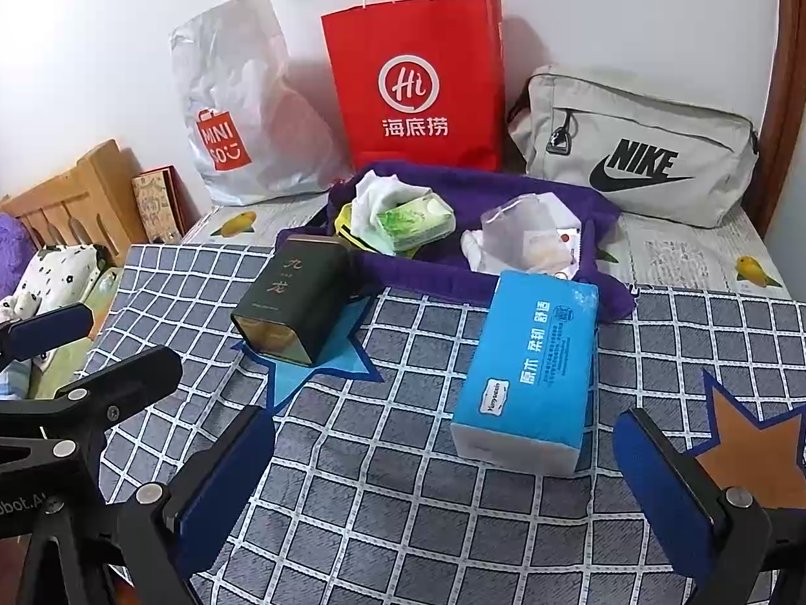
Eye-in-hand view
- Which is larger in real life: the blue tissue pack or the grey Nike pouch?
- the grey Nike pouch
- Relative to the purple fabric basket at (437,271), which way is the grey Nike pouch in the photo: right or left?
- right
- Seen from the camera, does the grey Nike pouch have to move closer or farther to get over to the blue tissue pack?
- closer
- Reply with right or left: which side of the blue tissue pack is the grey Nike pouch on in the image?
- right
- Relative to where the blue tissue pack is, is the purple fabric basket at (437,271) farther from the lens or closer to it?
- farther
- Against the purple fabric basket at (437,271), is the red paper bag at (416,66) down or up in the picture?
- up
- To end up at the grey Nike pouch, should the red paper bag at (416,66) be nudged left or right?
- right
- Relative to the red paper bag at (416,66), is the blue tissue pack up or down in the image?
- down
